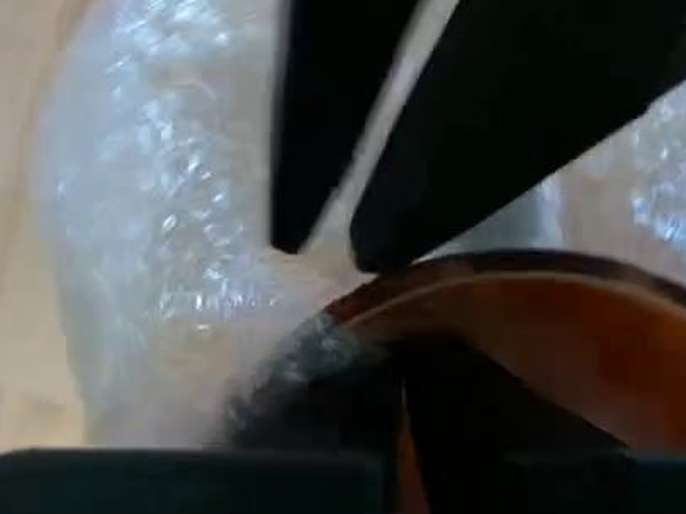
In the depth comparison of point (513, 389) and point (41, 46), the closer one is point (513, 389).
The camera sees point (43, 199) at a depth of 152 millimetres.
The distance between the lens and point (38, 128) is 151 millimetres.
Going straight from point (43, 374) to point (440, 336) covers 123 millimetres.
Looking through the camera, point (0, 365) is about 159 millimetres away.
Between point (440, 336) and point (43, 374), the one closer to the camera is point (440, 336).
